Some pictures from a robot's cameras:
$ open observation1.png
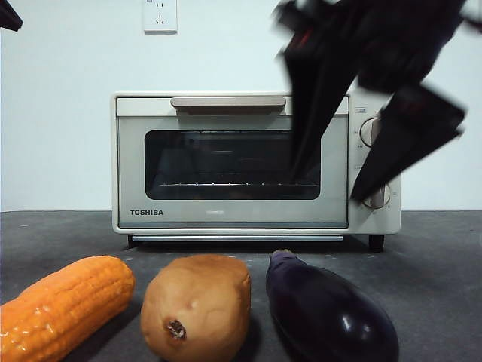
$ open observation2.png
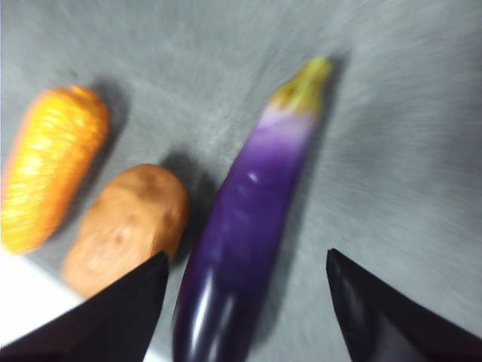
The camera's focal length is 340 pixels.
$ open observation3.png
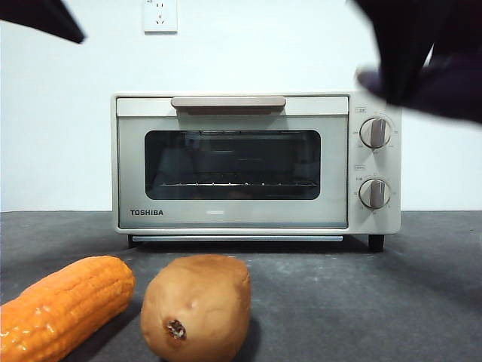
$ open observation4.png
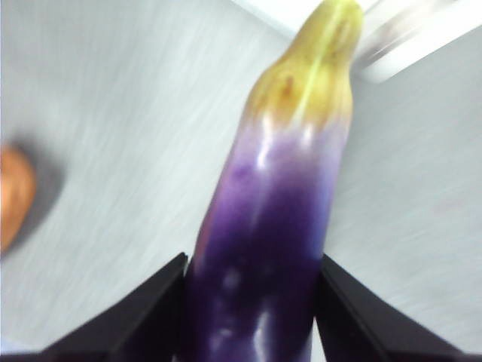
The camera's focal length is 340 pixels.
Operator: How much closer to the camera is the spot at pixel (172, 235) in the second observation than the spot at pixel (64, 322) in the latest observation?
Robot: 4.6 cm
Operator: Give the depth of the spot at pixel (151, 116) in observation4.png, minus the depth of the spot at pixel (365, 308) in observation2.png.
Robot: 17.3 cm
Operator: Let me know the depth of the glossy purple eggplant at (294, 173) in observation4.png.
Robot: 9.0 cm
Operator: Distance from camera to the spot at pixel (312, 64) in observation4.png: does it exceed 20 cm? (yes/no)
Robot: no
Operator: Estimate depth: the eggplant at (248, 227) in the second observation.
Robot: 17.6 cm
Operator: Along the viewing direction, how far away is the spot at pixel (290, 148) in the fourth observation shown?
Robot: 9.1 cm
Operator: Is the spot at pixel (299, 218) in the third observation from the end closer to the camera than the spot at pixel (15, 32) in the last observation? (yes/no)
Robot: yes
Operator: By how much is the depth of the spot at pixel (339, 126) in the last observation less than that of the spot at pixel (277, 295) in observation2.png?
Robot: 12.1 cm
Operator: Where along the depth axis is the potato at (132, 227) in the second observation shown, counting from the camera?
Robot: 19.2 cm
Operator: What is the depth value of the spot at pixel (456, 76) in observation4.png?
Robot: 30.4 cm
